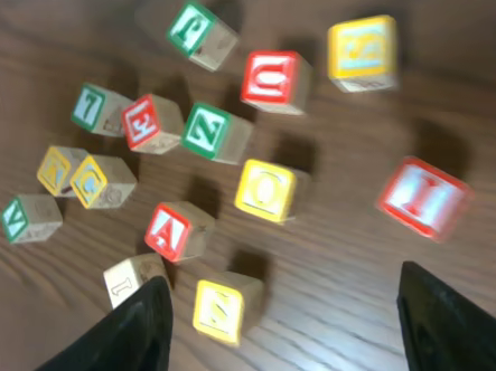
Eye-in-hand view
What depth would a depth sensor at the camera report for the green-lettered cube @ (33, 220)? 29.2 cm
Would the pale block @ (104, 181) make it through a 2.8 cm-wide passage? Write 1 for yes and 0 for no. 0
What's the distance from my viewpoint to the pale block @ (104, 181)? 25.6 cm
